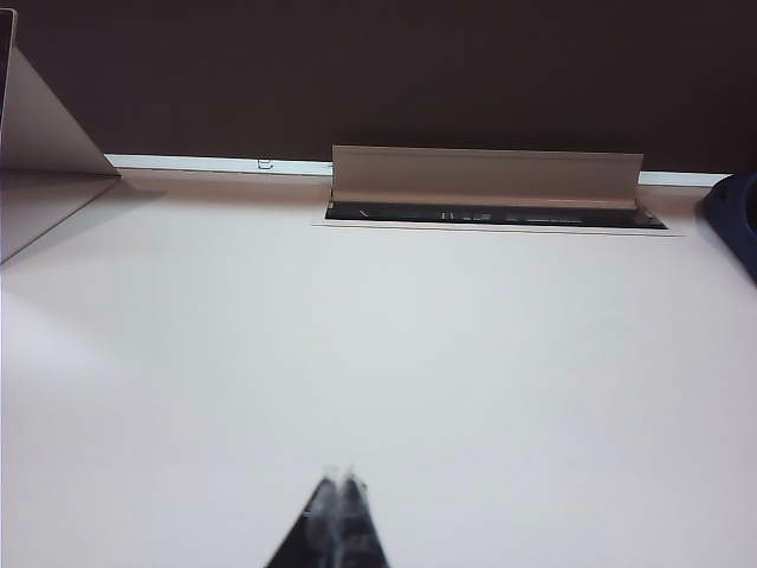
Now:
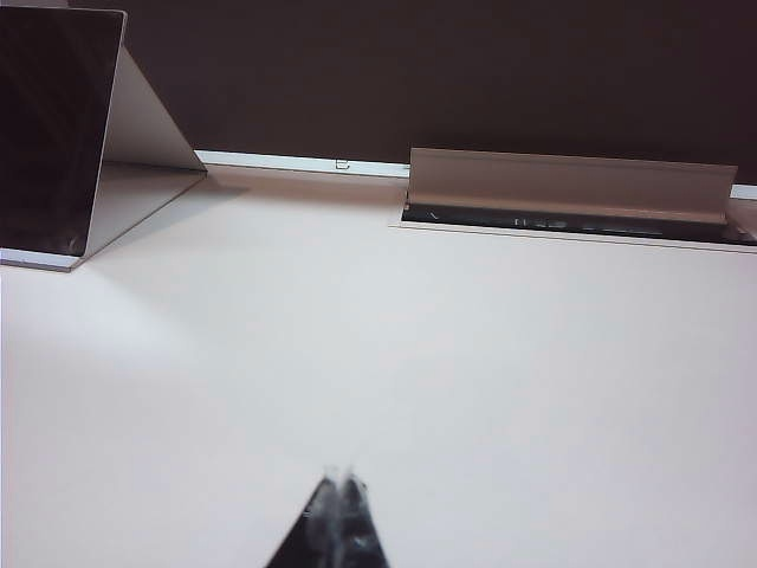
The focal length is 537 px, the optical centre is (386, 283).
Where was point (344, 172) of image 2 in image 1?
[267, 171]
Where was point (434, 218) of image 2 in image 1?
[363, 215]
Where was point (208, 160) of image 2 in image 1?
[119, 164]
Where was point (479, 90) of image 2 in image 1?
[399, 86]
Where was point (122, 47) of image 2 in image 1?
[13, 48]
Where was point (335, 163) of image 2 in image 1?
[257, 163]
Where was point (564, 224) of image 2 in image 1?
[489, 216]
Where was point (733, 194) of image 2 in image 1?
[641, 181]
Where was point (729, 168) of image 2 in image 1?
[635, 156]
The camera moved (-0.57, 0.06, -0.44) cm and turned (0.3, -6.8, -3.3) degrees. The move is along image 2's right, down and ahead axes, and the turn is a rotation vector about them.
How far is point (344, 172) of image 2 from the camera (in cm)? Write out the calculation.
Match in image 1: (267, 171)
Lens distortion: small
Without the rotation = (267, 171) rotated by (-0.3, 6.8, 3.3) degrees = (339, 171)
Parallax in x = 339 − 344 = -5 px, too small to triangulate
Depth ≈ 69.7 cm
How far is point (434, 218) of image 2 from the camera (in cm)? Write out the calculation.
Match in image 1: (363, 215)
Lens distortion: small
Without the rotation = (363, 215) rotated by (-0.3, 6.8, 3.3) degrees = (431, 218)
Parallax in x = 431 − 434 = -3 px, too small to triangulate
Depth ≈ 57.9 cm
